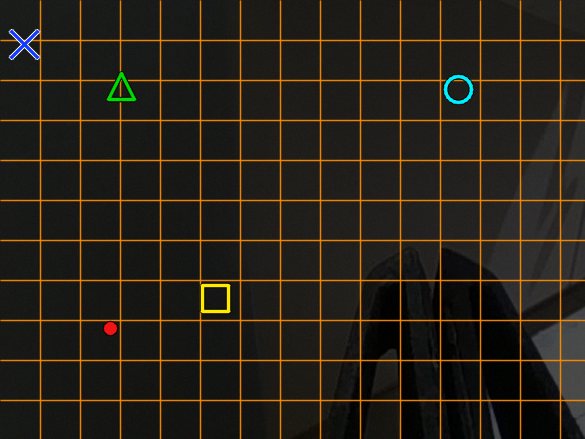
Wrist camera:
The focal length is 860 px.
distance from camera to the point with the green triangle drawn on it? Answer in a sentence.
From the lens, the point with the green triangle drawn on it is about 0.678 metres away.
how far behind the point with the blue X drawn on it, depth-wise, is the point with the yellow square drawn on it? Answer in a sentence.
Relative to the point with the blue X drawn on it, the point with the yellow square drawn on it is further back by 0.213 metres.
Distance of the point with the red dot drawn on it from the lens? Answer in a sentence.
The picture puts the point with the red dot drawn on it at a depth of 0.775 metres.
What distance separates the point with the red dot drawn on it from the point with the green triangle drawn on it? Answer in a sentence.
Measured in 3D, the distance from the point with the red dot drawn on it to the point with the green triangle drawn on it is 0.223 metres.
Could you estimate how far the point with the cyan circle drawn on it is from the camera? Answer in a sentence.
The camera's distance to the point with the cyan circle drawn on it comes out to 1.026 metres.
